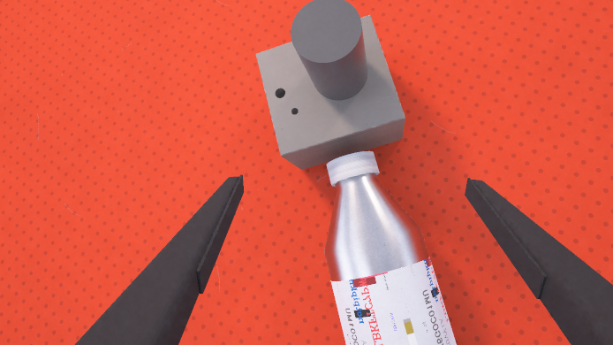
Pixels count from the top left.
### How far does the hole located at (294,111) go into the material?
0.004 m.

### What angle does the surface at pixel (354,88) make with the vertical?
0°.

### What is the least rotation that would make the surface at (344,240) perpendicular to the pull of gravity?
38°.

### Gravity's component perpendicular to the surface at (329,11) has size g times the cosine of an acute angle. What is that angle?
0°.

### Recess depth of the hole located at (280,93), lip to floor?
0.007 m.

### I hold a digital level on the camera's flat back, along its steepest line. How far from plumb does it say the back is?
75°.

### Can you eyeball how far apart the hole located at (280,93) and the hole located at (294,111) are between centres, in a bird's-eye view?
0.015 m.

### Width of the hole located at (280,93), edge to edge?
0.006 m.

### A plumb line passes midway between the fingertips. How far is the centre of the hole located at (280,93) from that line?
0.082 m.

